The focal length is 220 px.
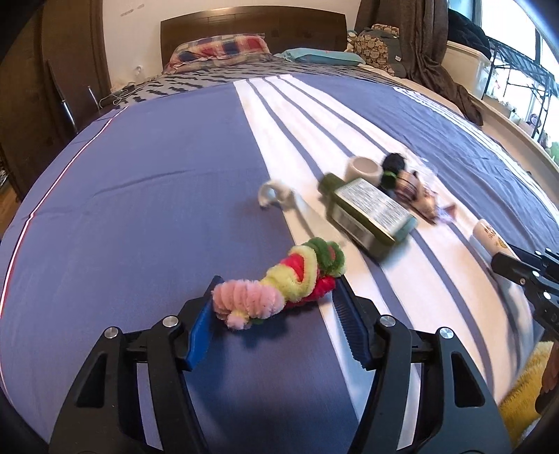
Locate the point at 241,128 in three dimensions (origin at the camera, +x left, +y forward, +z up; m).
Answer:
(0.057, 0.292, 0.143)

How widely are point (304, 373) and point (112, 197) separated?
250mm

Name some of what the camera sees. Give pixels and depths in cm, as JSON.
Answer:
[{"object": "small white clip", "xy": [274, 195], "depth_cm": 18.2}, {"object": "green bottle", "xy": [366, 213], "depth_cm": 13.7}]

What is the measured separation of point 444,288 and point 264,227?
14.6cm

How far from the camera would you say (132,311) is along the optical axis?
0.363ft

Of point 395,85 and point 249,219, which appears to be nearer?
point 249,219

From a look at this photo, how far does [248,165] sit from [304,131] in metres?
0.115

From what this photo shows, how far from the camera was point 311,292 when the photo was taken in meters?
0.103

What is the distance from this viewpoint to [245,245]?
0.493 ft

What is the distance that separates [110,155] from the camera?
263 millimetres

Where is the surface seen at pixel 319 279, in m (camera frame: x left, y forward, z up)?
(-0.019, 0.105, -0.027)

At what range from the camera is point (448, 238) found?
14.9 centimetres

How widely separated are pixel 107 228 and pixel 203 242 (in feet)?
0.367

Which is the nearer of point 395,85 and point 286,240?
point 286,240

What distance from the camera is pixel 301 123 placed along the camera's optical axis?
0.306m

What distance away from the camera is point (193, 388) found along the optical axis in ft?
0.275

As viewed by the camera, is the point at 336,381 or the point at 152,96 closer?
the point at 336,381

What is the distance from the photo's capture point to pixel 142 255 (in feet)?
0.462
